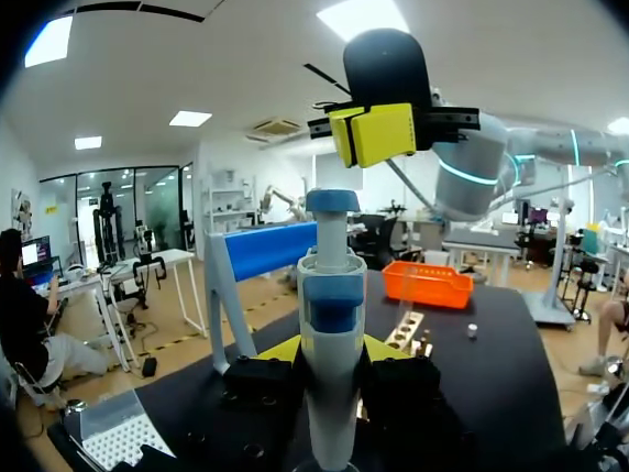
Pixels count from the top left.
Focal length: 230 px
What's the range from the camera to the blue-and-white pipette at (x=333, y=349)? Answer: 0.08 metres
What's the depth of point (x=338, y=199) in this frame? Answer: 0.08 metres
Is point (x=151, y=124) farther from the camera than point (x=368, y=81), or is it the other way around? Answer: Point (x=151, y=124)
Depth-wise, which is further back, point (x=376, y=368) or point (x=447, y=94)? Answer: Point (x=447, y=94)
Could you tell me how far apart the blue-and-white pipette at (x=333, y=349) and point (x=376, y=368) really are? Answer: 0.02 metres
Which one is closer up, point (x=223, y=134) or point (x=287, y=308)? Answer: Point (x=287, y=308)
